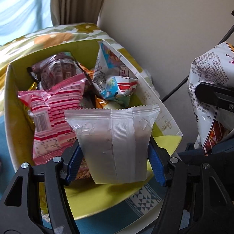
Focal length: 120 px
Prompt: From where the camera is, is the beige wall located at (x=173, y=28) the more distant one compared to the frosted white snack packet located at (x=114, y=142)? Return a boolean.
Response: True

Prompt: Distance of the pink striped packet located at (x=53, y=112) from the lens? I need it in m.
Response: 0.128 metres.

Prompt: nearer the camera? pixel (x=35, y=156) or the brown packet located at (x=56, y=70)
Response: Pixel (x=35, y=156).

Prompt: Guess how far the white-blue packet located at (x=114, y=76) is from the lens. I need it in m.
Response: 0.194 metres.

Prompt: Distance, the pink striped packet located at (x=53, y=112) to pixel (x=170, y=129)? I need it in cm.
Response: 19.4 centimetres.

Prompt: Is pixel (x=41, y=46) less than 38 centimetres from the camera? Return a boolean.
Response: False

